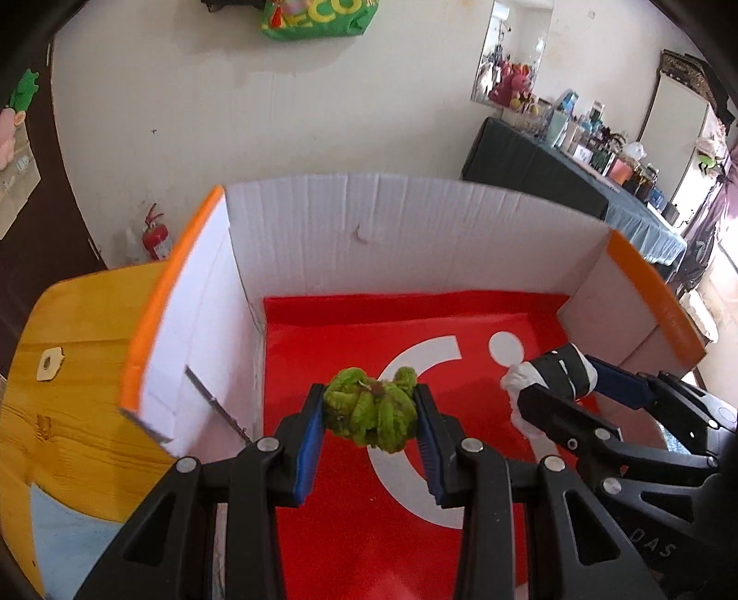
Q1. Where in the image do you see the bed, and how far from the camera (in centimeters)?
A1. Can't see any bed.

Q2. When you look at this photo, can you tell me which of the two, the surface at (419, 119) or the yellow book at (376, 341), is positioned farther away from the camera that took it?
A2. Not in frame.

